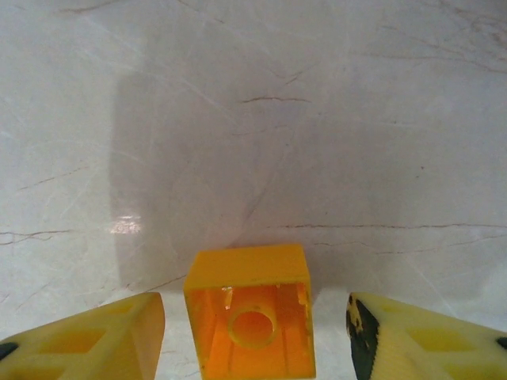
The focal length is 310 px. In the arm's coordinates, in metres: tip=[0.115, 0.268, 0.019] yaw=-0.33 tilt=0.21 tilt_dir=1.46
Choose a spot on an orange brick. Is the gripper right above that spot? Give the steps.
Orange brick: pixel (252, 321)
Spot straight below the gripper: (254, 308)
Error right in the image ≈ -0.001 m
Error up in the image ≈ -0.003 m
Image right, in the arm's axes = (cos(yaw), sin(yaw)) = (cos(-0.33), sin(-0.33)) = (0.946, -0.324)
Image up, in the arm's axes = (-sin(yaw), cos(yaw)) = (0.324, 0.946)
Move = error right × image right + error up × image up = -0.001 × (0.946, -0.324) + (-0.003) × (0.324, 0.946) = (-0.002, -0.003) m
New position = tip + move = (0.115, 0.268) + (-0.002, -0.003) = (0.113, 0.265) m
Length of the move = √((-0.002)² + (-0.003)²) = 0.004 m
Lined up (within 0.02 m)? 0.004 < 0.02, so yes
